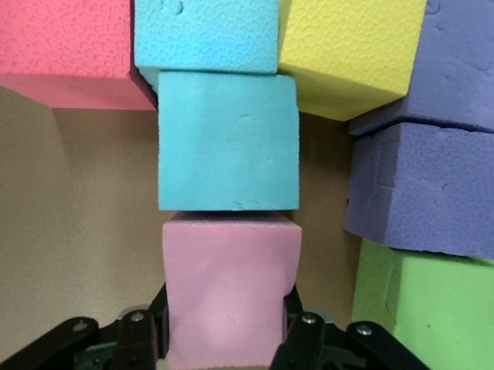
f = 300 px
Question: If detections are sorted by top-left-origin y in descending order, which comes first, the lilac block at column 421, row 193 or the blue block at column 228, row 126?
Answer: The lilac block.

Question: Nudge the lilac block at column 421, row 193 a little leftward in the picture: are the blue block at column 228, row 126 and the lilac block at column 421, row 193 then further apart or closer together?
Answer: Closer together.

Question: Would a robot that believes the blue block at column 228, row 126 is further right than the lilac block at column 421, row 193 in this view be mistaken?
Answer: Yes.

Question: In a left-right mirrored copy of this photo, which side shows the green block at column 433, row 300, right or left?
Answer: Left.

